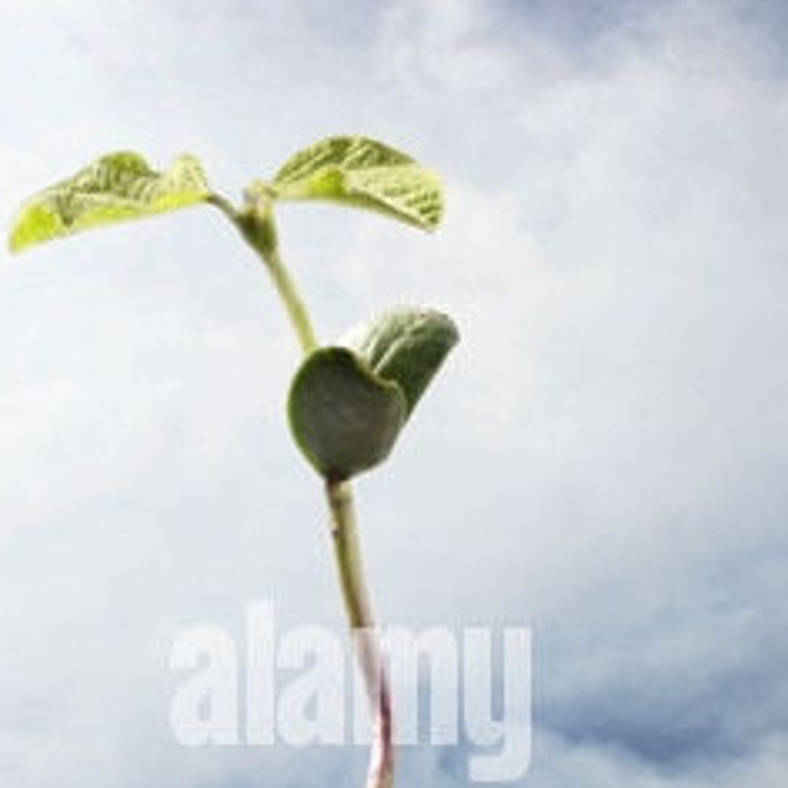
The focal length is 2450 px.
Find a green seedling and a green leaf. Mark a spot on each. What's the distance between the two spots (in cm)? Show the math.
Green seedling: at (325, 378), depth ~ 32.1 cm
Green leaf: at (108, 198), depth ~ 33.7 cm
Difference across the image ~ 4.0 cm
Depth difference = 33.7 - 32.1 = 1.6 cm
Straight-line distance = sqrt(difference across the image**2 + depth difference**2) = sqrt(4.0**2 + 1.6**2) = 4.3 cm
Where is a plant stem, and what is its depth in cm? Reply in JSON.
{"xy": [348, 592], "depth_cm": 33.9}
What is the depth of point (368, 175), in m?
0.341
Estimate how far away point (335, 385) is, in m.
0.322
